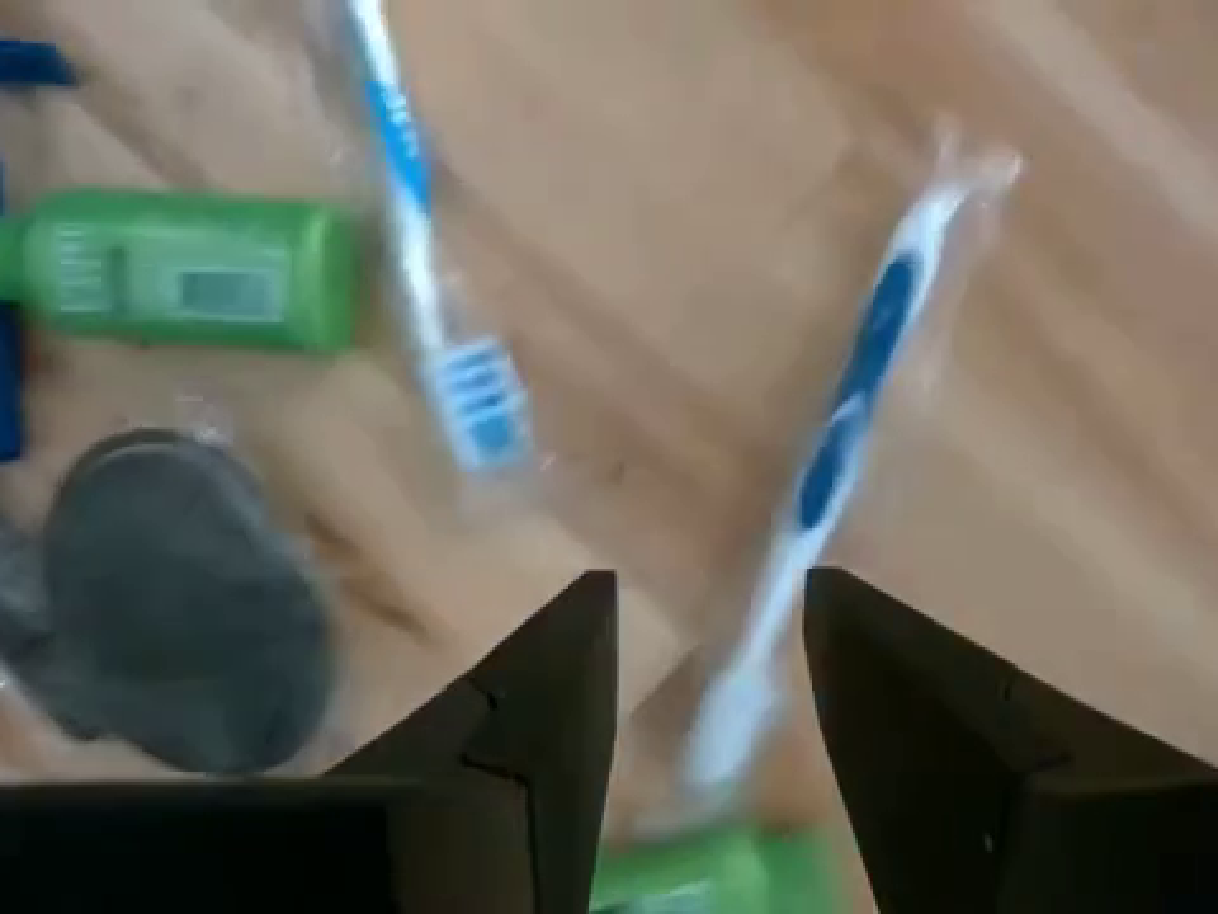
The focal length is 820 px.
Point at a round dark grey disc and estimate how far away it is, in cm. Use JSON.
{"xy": [186, 608], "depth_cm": 21.1}
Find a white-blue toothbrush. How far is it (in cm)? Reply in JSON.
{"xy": [463, 364], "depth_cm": 21.2}
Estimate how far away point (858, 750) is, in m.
0.086
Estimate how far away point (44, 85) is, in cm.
22.1
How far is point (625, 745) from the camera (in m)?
0.233
